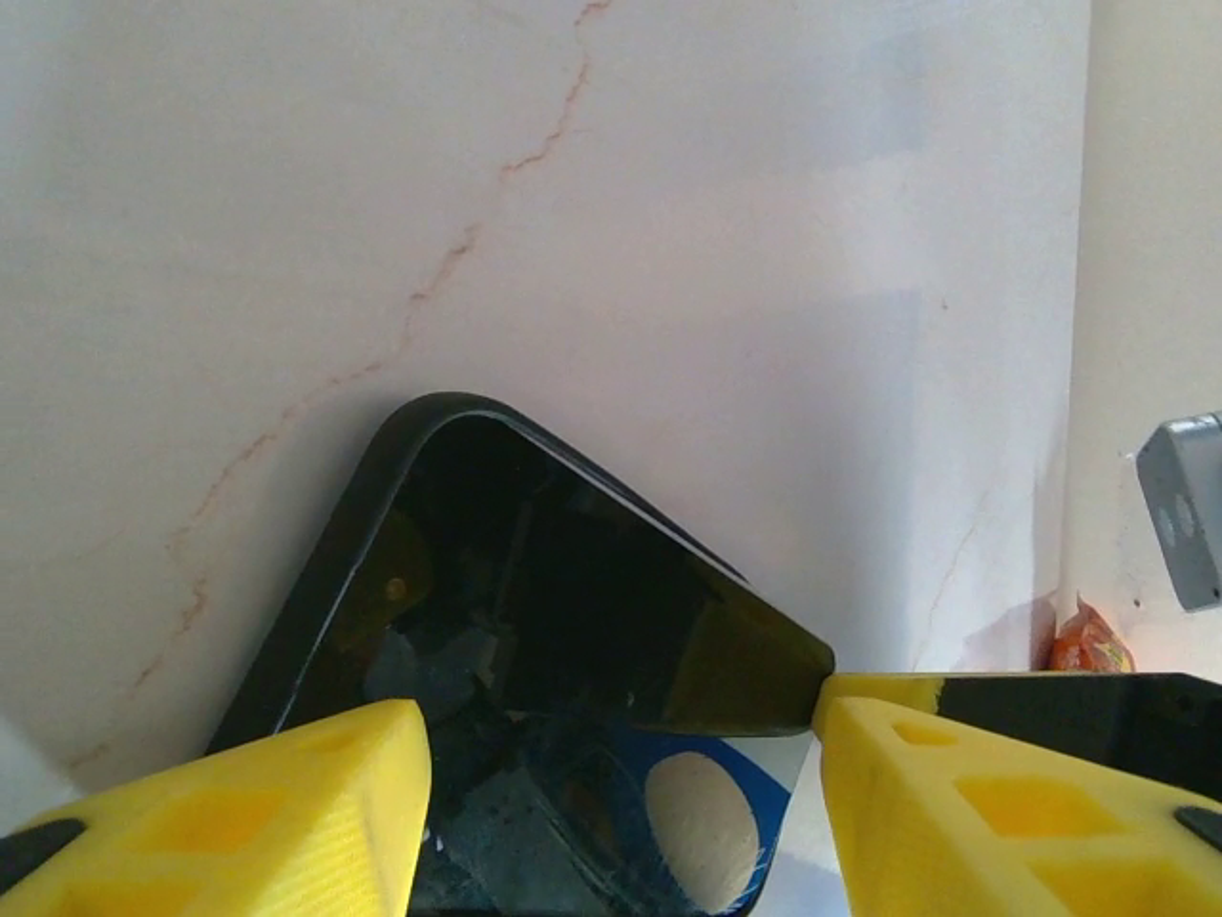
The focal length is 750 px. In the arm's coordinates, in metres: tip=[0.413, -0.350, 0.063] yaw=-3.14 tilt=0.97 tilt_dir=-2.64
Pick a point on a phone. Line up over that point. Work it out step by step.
Phone: at (579, 650)
Spot straight below the gripper: (488, 693)
Error right in the image ≈ 0.018 m
Error up in the image ≈ 0.002 m
Image right, in the arm's axes = (cos(yaw), sin(yaw)) = (cos(-3.14), sin(-3.14)) = (-1.000, -0.002)
Image up, in the arm's axes = (-sin(yaw), cos(yaw)) = (0.002, -1.000)
Move = error right × image right + error up × image up = 0.018 × (-1.000, -0.002) + 0.002 × (0.002, -1.000) = (-0.018, -0.002) m
Target = tip + move = (0.413, -0.350) + (-0.018, -0.002) = (0.395, -0.352) m
Length of the move = √((-0.018)² + (-0.002)²) = 0.018 m
Lined up before the move (within 0.02 m)? 0.018 < 0.02, so yes
